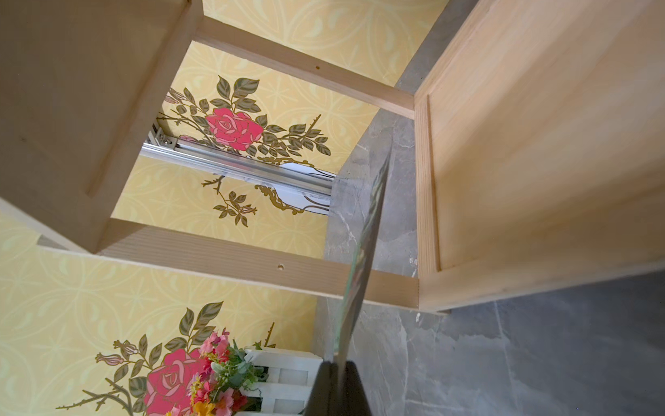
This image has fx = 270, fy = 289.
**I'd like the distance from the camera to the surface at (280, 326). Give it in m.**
I'd estimate 0.574 meters.

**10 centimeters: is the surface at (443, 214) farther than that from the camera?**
Yes

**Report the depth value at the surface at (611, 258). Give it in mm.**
Somewhere near 87 millimeters.

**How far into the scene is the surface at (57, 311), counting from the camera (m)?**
About 0.465 meters from the camera.

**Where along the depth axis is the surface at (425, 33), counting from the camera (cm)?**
Roughly 34.9 centimeters.

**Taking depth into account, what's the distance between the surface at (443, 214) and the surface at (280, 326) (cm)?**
49.5 centimeters or so.

